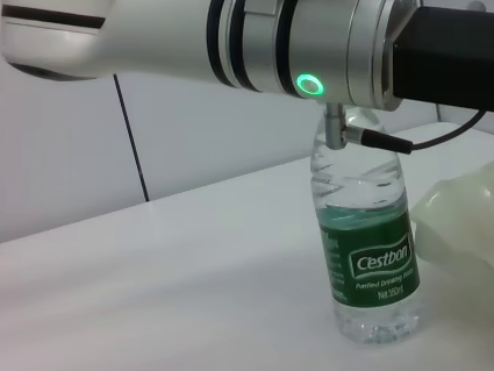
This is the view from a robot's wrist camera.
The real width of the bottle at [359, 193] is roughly 5.7 centimetres.
